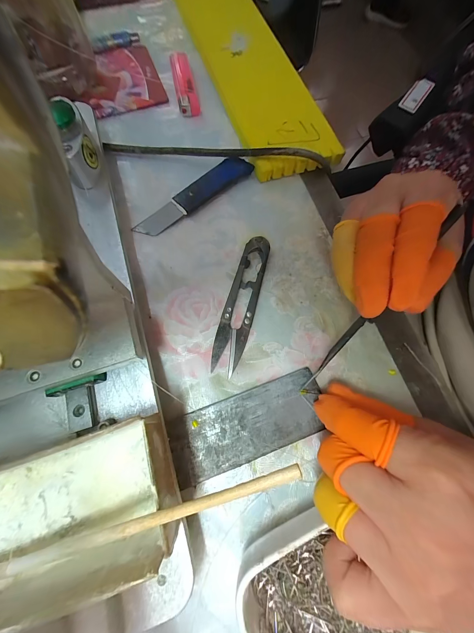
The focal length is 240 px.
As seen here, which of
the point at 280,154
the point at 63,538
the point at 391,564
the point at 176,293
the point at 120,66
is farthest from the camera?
the point at 120,66

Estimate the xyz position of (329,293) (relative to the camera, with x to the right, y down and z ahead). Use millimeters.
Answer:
(69, -17, 182)

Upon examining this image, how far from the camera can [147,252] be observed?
185 millimetres

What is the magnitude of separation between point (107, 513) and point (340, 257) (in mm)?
184

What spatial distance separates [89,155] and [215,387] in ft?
0.597

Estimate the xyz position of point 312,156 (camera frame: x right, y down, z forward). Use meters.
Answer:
(0.063, -0.134, 0.203)

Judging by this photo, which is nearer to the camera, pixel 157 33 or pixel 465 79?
pixel 465 79

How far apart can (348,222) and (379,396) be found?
11.4 cm

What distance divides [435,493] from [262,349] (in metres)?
0.105

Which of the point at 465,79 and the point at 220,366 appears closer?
the point at 220,366

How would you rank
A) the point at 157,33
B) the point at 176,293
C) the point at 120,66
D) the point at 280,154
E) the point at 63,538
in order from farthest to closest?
the point at 157,33 > the point at 120,66 > the point at 280,154 > the point at 176,293 > the point at 63,538

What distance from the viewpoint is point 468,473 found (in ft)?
0.288

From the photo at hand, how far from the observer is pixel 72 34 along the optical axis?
200 millimetres

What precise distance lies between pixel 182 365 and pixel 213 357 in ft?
0.071

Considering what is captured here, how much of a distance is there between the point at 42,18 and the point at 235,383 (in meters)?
0.312

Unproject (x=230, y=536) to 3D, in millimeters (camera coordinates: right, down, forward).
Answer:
(-3, 121, 133)

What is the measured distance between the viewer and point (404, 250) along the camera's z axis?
12.7cm

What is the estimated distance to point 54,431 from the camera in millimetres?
129

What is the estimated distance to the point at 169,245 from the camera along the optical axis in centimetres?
18.8

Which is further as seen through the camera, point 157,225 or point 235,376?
point 157,225

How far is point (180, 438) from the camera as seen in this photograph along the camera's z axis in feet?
0.481

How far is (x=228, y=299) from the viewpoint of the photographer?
0.171m

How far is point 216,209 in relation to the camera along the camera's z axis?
0.200 meters
